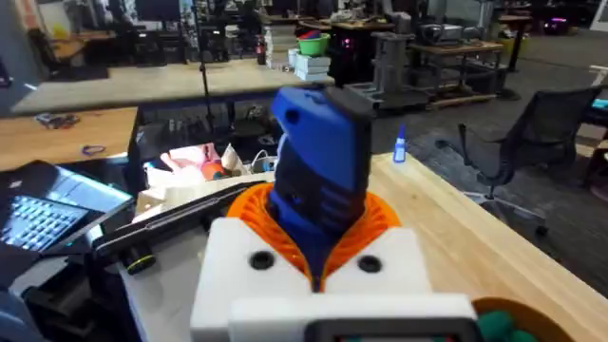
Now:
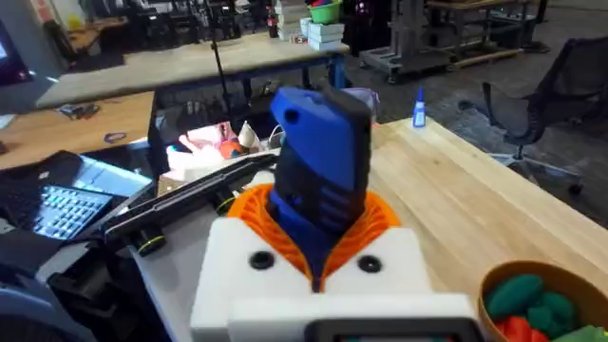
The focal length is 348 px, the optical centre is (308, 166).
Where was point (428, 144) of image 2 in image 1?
[407, 180]
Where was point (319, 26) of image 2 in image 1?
[307, 57]
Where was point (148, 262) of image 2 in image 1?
[135, 281]
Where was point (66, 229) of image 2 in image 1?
[35, 242]
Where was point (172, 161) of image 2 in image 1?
[151, 178]
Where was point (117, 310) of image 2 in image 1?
[95, 329]
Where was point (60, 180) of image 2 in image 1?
[33, 191]
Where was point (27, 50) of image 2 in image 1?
[8, 56]
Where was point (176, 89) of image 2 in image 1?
[160, 107]
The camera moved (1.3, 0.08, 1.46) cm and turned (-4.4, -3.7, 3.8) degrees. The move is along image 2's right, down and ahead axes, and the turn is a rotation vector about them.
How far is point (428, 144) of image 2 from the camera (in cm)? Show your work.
Same point in image 1: (407, 180)
Lens distortion: small
Without the rotation = (407, 180) rotated by (4.4, 3.7, -3.8) degrees = (432, 146)
Shift in x = 432 - 428 = 4 px, too small to triangulate
Depth ≈ 89.3 cm
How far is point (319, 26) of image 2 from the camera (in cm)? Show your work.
Same point in image 1: (307, 57)
Lens distortion: small
Without the rotation = (307, 57) rotated by (4.4, 3.7, -3.8) degrees = (321, 26)
Shift in x = 321 - 319 = 2 px, too small to triangulate
Depth ≈ 197.7 cm
